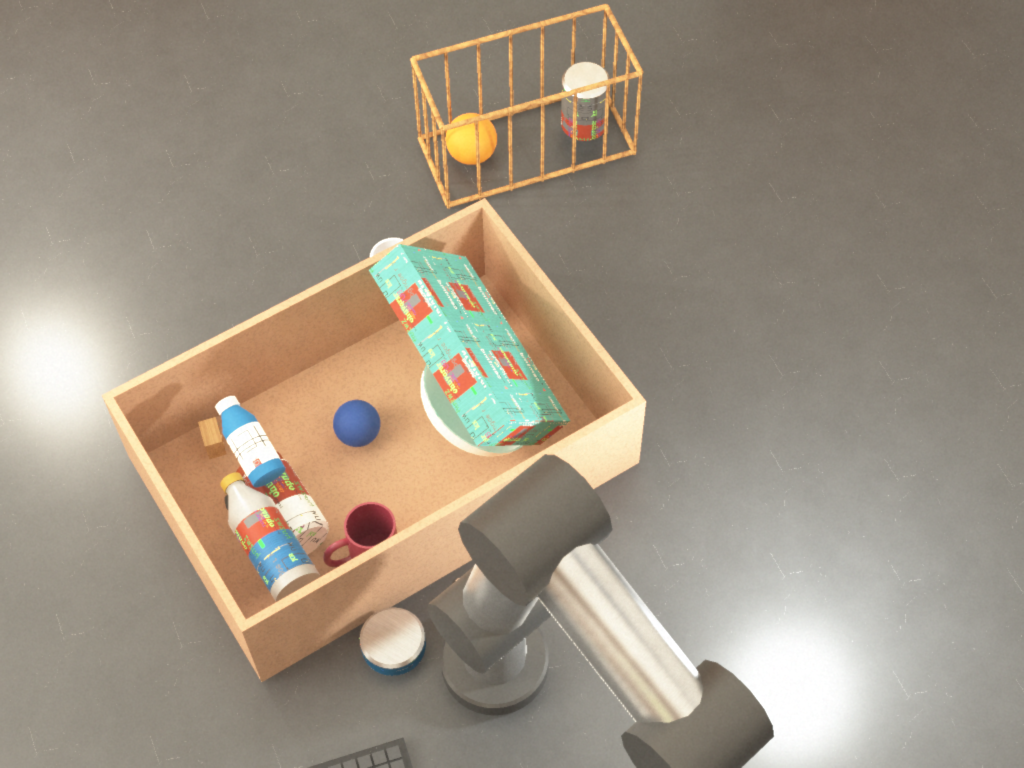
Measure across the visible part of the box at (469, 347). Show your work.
True span ≈ 31.5 cm
Endpoints: (404, 245), (531, 444)
Apparent span = √((531 − 404)² + (444 − 245)²) = 236 px
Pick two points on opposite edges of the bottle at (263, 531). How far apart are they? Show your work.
True span ≈ 6.2 cm
Endpoints: (242, 545), (284, 519)
Apparent span = √((284 − 242)² + (545 − 519)²) = 49 px
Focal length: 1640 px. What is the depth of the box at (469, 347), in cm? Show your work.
Depth = focal length × true span / apparent span = 1640 × 31.5 / 236 = 218.9 cm
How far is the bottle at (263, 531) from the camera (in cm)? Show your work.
Depth = focal length × true span / apparent span = 1640 × 6.2 / 49 = 207.5 cm
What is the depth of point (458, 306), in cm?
218.9
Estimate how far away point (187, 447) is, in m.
2.33
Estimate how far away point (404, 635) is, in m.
2.14
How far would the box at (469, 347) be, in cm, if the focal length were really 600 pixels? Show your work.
Depth = focal length × true span / apparent span = 600 × 31.5 / 236 = 80.1 cm
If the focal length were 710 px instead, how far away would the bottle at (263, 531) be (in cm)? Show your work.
Depth = focal length × true span / apparent span = 710 × 6.2 / 49 = 89.8 cm
